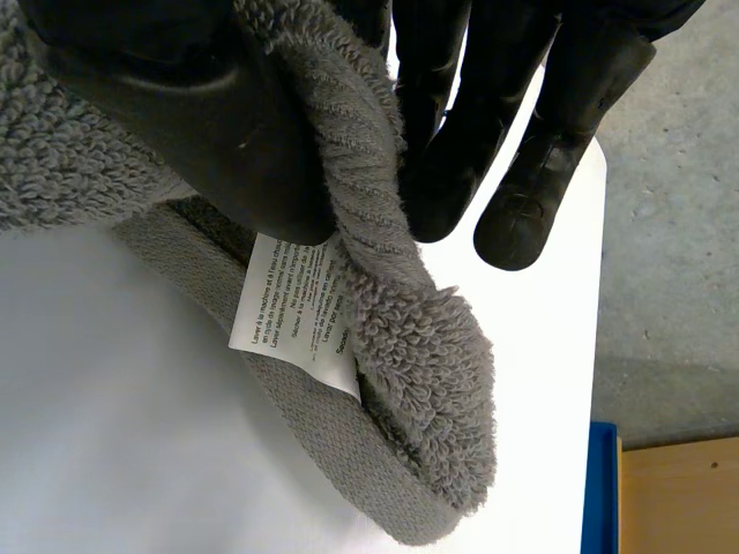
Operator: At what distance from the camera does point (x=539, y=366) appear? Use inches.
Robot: 12 inches
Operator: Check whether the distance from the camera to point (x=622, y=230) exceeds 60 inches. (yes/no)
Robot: no
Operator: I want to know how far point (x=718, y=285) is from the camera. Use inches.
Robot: 26 inches
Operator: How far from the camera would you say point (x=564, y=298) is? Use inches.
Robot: 14 inches
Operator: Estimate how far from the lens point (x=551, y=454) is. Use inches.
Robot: 10 inches
